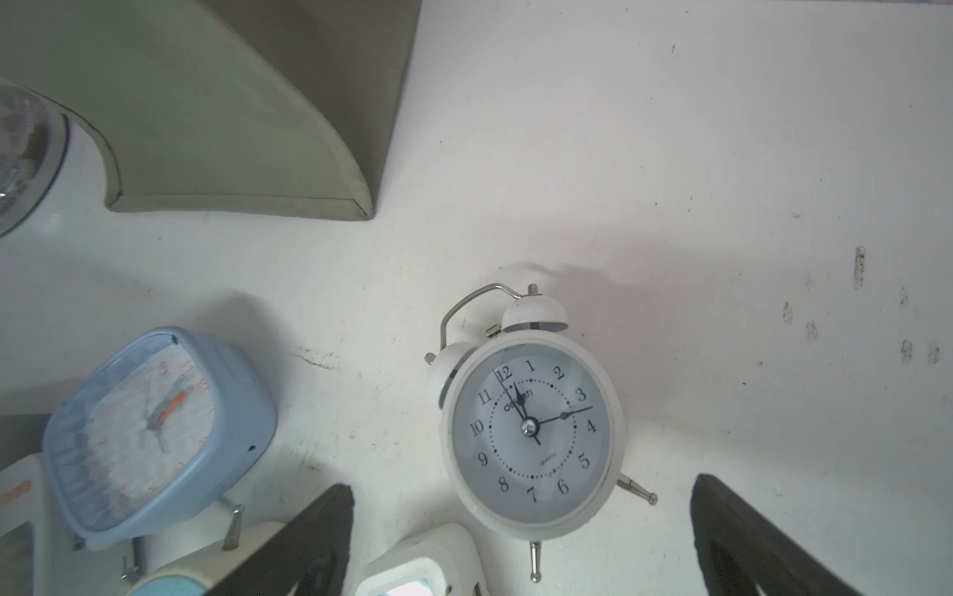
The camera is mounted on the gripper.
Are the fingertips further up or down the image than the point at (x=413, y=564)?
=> In the image, the fingertips appear further up.
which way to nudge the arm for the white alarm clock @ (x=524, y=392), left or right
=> Easy: right.
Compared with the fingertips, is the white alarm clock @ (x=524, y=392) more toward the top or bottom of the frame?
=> The white alarm clock @ (x=524, y=392) is closer to the top edge than the fingertips.
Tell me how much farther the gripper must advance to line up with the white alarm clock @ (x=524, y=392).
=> The white alarm clock @ (x=524, y=392): 4.8 centimeters.
